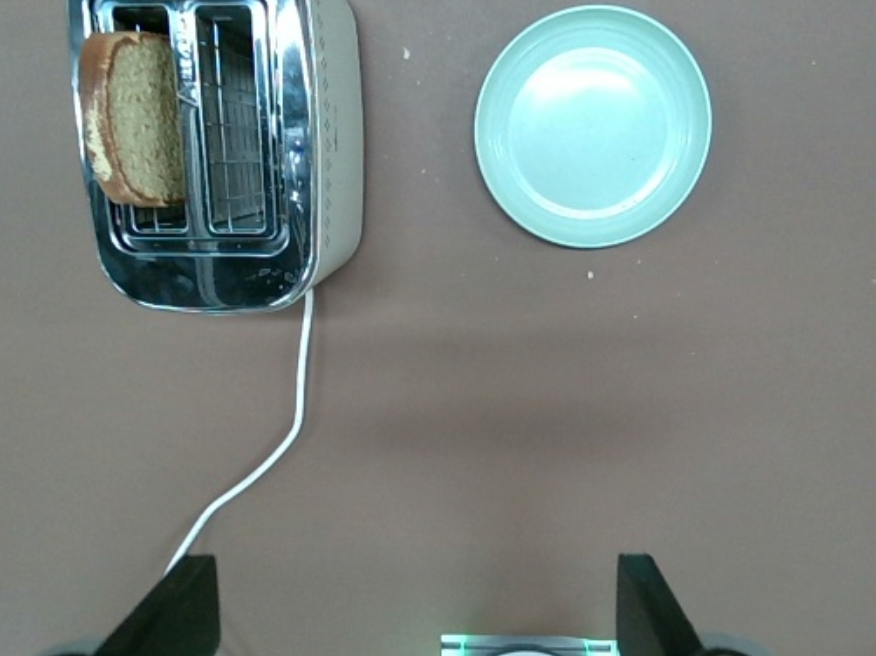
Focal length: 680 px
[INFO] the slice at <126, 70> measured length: 101 mm.
